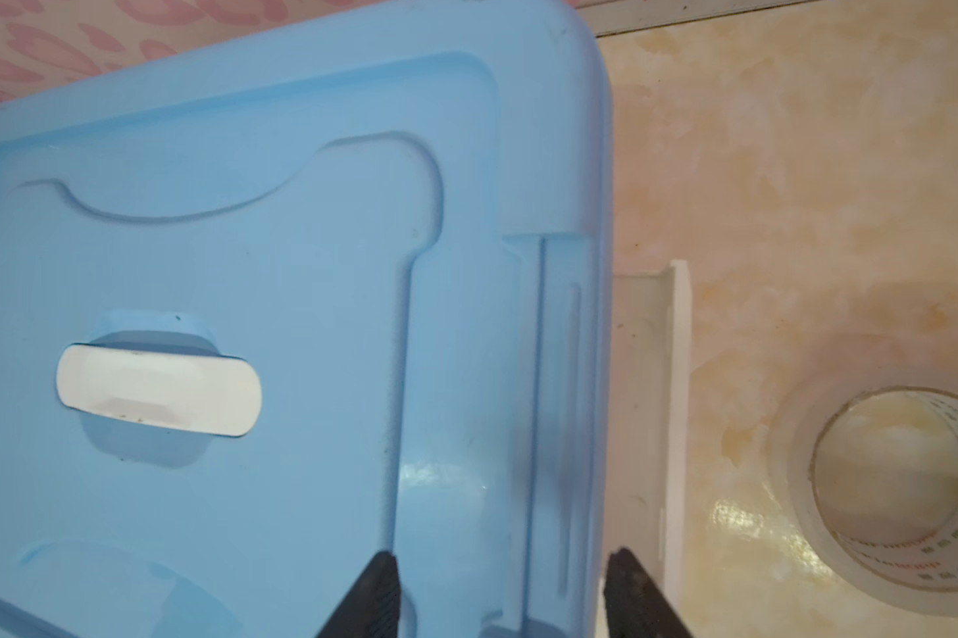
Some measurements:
Operator: Would the white handle have a bigger row number than the blue lid in an image array where row 0 is the top?
a: no
b: yes
Robot: b
Operator: In the camera's view, should the gripper head left or right to get from the blue lid to the white handle?
a: right
b: left
Robot: b
Operator: If a tool must reach the blue lid from the side facing the white handle, is that right or left, from the camera's view?
a: right
b: left
Robot: b
